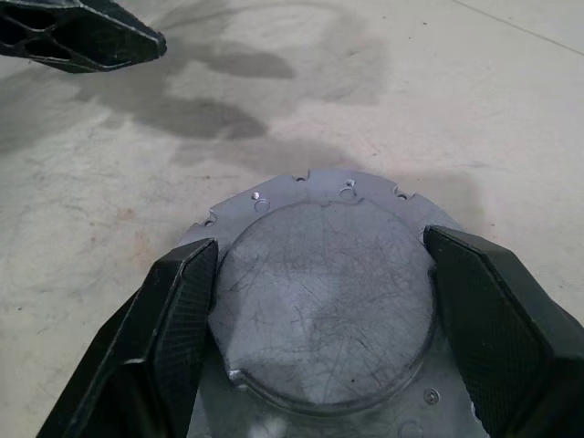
1. How far is the surface at (294, 291) from me, looking through this camera? No need to be exact.
Roughly 3 inches from the viewpoint.
2. How far is the surface at (250, 329) from me, looking through this camera? No need to be exact.
Roughly 3 inches from the viewpoint.
3. How far is the surface at (33, 286) from me, looking through this camera? No need to be exact.
Roughly 5 inches from the viewpoint.
4. How far is the surface at (212, 138) from me, looking through this camera? No need to be exact.
Roughly 6 inches from the viewpoint.
5. How far is the surface at (189, 191) from me, looking through this camera? No need to be exact.
Roughly 6 inches from the viewpoint.
